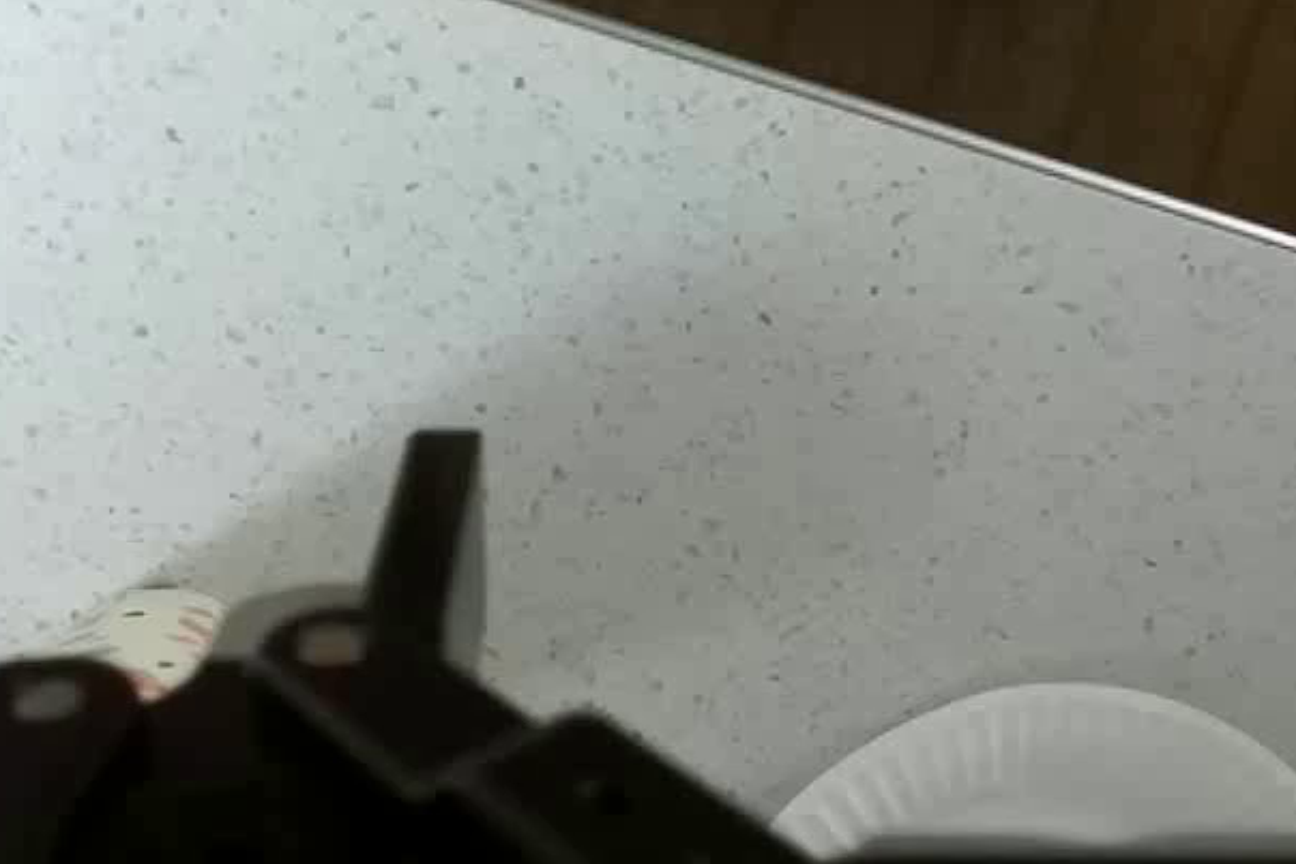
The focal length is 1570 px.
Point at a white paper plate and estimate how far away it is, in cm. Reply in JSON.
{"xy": [1080, 764], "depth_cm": 44.5}
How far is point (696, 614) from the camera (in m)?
0.430
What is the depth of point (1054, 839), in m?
0.450
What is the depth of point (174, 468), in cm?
40.4
